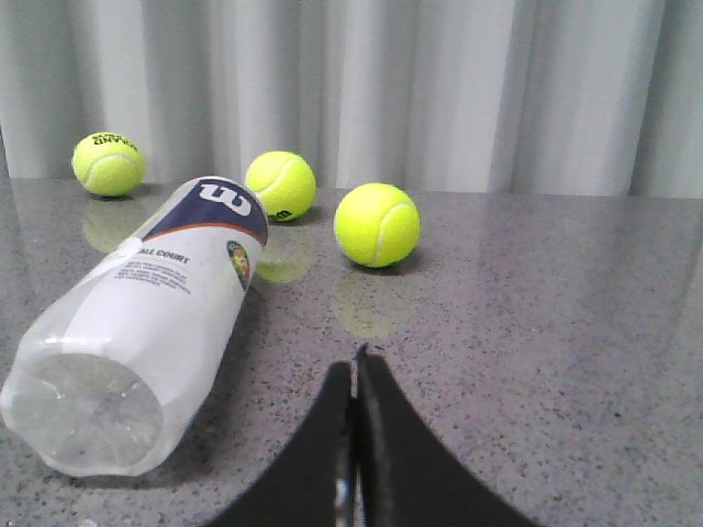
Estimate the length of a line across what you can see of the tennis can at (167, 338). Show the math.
Physical size: about 6.7 cm
Edge pixels: (77, 284), (218, 369)
Size in pixels = sqrt((218 - 77)^2 + (369 - 284)^2) = 165 px
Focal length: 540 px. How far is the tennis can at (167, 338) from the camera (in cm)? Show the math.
Distance = focal length * physical size / size in pixels = 540 * 6.7 / 165 = 21.9 cm
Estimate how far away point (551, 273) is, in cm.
43.5
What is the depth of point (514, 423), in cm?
26.0
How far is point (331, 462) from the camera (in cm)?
7.5
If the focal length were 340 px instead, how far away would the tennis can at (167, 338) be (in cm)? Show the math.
Distance = focal length * physical size / size in pixels = 340 * 6.7 / 165 = 13.8 cm
